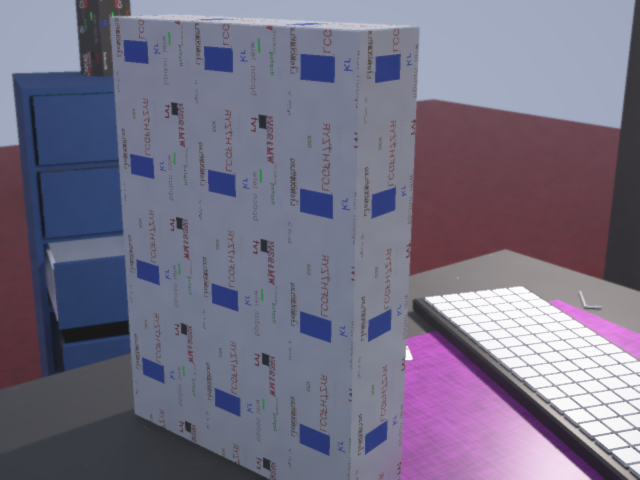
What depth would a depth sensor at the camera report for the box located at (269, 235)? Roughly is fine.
Looks like 20 inches.
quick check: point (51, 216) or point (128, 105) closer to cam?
Point (128, 105) is nearer.
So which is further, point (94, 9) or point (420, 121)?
Point (420, 121).
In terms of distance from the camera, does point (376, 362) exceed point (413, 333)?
No.
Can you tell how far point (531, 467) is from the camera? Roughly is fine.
Estimated at 23 inches.
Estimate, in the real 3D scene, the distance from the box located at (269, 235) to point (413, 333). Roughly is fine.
My estimate is 13 inches.
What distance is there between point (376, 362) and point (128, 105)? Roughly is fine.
They're about 9 inches apart.
